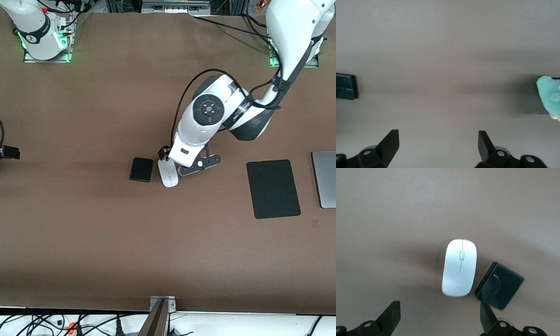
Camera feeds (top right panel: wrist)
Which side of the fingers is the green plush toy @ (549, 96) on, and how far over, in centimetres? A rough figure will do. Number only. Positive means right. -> 26
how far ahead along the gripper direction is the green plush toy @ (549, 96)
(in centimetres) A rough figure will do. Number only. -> 17
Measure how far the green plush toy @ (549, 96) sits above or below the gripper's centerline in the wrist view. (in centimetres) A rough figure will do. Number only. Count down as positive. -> -1
